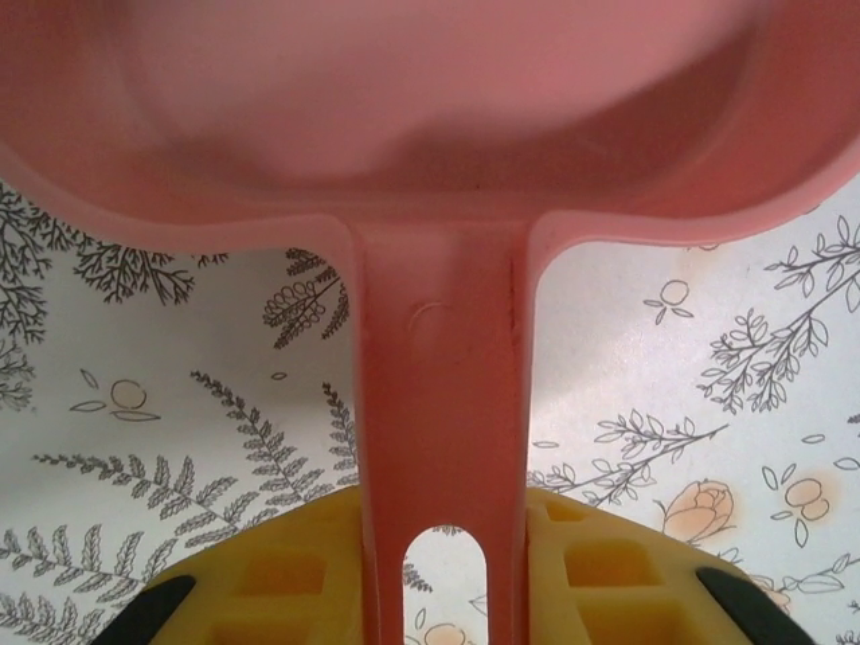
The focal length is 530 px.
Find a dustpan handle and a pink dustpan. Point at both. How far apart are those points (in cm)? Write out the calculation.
Dustpan handle: pixel (444, 296), depth: about 7.3 cm
Pink dustpan: pixel (437, 144), depth: about 9.9 cm
Difference across the image: about 3.0 cm
Depth difference = 9.9 - 7.3 = 2.6 cm
Straight-line distance = sqrt(difference across the image^2 + depth difference^2) = sqrt(3.0^2 + 2.6^2) = 4.0 cm
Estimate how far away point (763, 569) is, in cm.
13.4
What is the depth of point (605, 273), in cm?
10.9
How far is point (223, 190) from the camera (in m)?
0.100
